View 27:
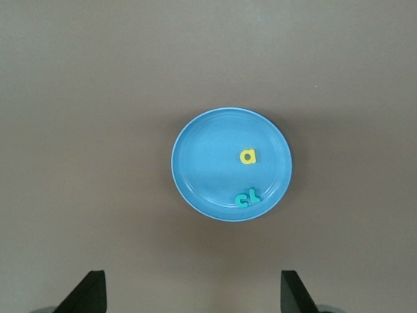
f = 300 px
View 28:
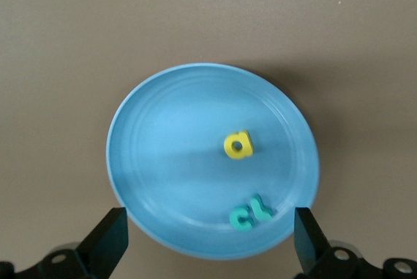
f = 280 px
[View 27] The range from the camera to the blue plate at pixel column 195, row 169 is 51 centimetres.
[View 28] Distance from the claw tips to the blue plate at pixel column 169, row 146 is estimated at 13 centimetres.
